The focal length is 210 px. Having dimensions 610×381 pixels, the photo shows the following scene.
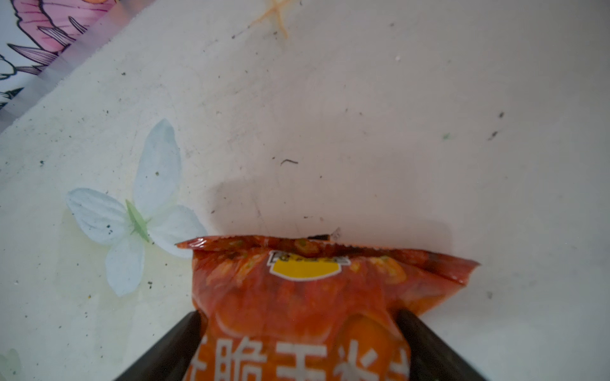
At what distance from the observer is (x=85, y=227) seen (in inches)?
6.06

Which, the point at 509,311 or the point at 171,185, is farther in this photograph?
the point at 171,185

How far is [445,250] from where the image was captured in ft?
0.321

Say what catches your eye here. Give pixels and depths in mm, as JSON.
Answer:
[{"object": "orange packet", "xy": [307, 290], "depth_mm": 72}]

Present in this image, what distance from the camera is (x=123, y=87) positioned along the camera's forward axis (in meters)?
0.142

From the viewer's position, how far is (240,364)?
63 mm

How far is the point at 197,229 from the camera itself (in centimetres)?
13.1

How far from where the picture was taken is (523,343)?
9.1 cm

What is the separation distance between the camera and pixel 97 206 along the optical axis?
0.151m

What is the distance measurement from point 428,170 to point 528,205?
0.041m

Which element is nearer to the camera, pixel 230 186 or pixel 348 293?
pixel 348 293

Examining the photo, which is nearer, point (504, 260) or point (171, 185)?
point (504, 260)

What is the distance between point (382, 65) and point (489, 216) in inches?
3.15

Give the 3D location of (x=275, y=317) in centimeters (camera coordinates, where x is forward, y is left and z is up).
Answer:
(6.7, 0.7, -3.4)

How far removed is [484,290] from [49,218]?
28.4 centimetres

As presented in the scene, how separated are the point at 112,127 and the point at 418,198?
19.4 centimetres

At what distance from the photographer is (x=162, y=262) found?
0.452 ft

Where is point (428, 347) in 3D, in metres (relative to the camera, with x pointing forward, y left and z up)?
(0.069, -0.042, -0.044)
